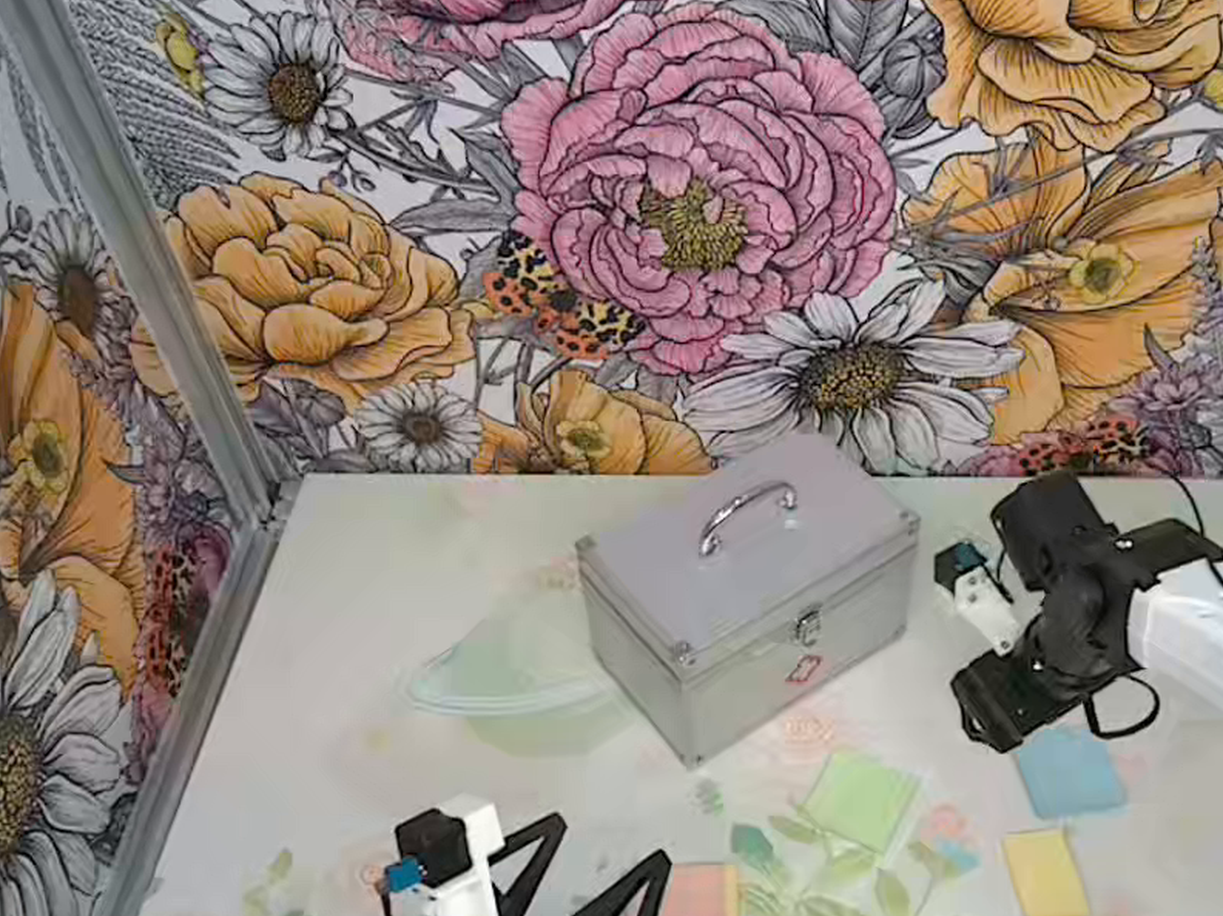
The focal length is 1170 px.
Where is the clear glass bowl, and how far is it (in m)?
(537, 680), 1.080 m
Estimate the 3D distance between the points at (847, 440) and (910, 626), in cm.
24.4
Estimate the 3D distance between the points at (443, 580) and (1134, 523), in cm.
70.8
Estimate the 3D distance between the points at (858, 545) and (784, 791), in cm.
22.3
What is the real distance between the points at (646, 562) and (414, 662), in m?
0.275
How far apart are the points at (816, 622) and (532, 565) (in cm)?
34.5
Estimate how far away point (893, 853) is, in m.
0.976
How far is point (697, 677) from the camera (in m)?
0.924
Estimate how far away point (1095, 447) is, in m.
1.257
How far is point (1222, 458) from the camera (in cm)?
127.0
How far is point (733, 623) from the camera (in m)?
0.924
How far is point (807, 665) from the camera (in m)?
1.033
